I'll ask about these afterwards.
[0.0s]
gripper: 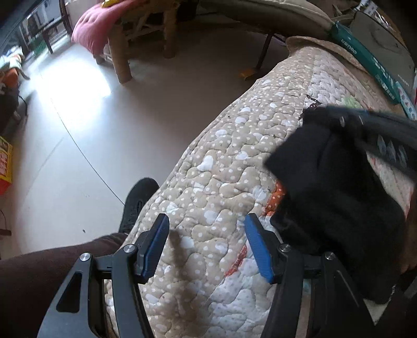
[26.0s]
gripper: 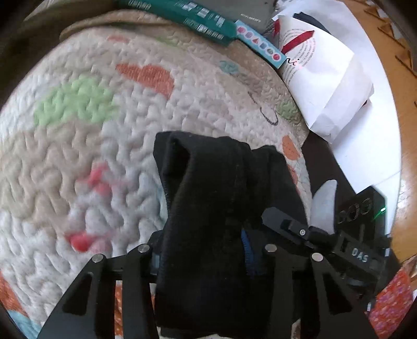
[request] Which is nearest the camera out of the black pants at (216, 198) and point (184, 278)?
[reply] point (184, 278)
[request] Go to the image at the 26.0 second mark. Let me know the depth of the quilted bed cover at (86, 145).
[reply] 111 mm
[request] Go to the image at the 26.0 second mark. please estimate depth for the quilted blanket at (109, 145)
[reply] 126 mm
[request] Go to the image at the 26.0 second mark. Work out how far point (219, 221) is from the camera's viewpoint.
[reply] 102 mm
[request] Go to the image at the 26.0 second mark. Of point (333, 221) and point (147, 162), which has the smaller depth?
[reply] point (147, 162)
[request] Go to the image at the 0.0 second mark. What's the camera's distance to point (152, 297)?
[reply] 95 mm
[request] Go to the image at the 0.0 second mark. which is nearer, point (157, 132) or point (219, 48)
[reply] point (157, 132)
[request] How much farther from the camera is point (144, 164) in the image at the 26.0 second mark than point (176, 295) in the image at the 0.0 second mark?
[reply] 50 mm
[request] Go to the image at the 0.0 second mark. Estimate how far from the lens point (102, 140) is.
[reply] 449 mm
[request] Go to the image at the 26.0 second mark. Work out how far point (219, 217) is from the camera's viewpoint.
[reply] 103 mm
